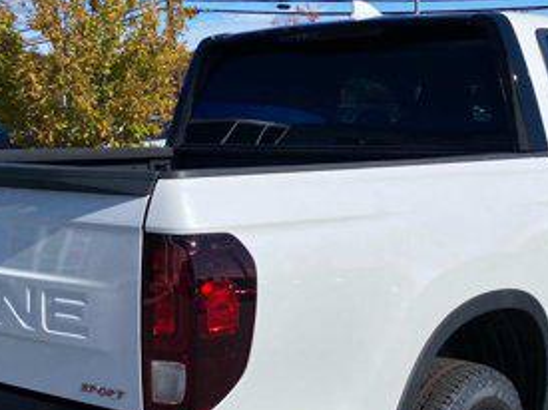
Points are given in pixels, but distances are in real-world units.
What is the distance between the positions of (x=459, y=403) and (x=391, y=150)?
1.31 meters

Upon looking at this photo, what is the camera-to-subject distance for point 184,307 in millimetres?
2217

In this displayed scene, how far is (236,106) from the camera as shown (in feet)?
14.5

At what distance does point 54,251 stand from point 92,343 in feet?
0.84

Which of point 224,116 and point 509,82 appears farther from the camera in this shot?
point 224,116

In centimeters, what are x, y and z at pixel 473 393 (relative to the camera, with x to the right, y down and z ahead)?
(60, 57, 291)

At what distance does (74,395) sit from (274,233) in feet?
2.15

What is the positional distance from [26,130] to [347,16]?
257 inches

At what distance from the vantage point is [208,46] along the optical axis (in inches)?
183

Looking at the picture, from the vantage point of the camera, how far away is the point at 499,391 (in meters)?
3.06

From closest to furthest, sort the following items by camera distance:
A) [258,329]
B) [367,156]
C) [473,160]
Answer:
[258,329]
[473,160]
[367,156]

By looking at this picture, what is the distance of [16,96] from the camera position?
9704 mm

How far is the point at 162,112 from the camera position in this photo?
390 inches

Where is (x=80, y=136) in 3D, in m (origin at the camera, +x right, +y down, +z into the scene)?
(-1.89, -0.67, 9.59)

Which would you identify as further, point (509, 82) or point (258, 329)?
point (509, 82)

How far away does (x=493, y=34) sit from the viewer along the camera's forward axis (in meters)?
3.71

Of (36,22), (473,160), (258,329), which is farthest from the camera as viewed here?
(36,22)

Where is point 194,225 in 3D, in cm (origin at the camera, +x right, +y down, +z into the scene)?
(-18, 5, 221)

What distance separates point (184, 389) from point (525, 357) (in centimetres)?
164

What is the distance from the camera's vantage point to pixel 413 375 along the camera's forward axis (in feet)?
8.83

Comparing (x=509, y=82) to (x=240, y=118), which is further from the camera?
(x=240, y=118)

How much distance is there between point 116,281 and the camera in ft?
7.54

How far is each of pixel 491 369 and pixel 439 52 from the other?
1.34m
